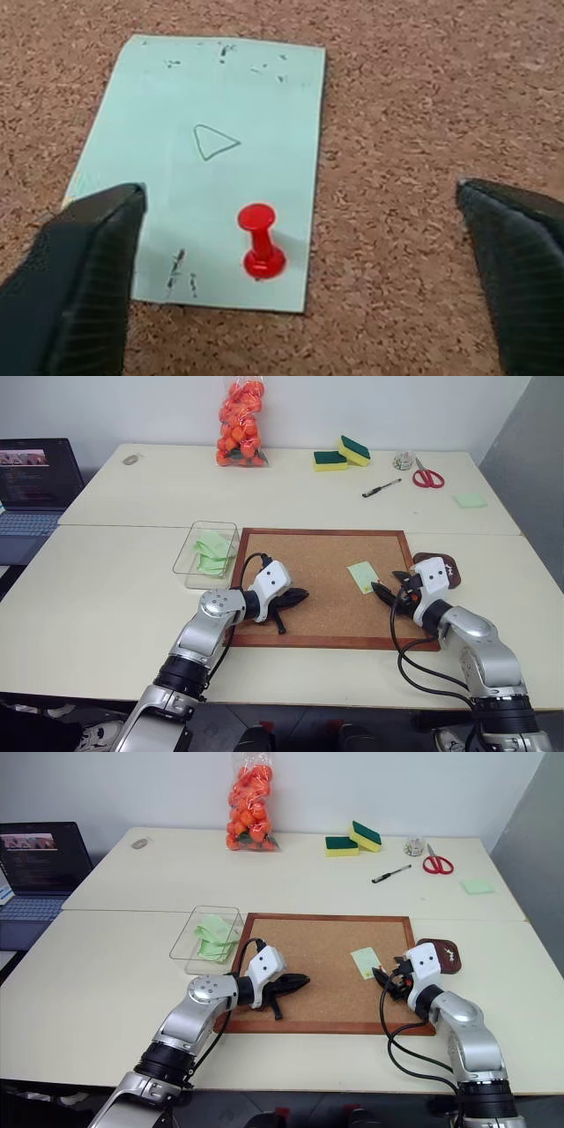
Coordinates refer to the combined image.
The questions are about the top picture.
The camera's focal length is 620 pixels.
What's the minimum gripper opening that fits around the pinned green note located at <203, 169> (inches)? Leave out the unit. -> 2.0
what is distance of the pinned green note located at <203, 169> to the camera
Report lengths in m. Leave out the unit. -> 0.130
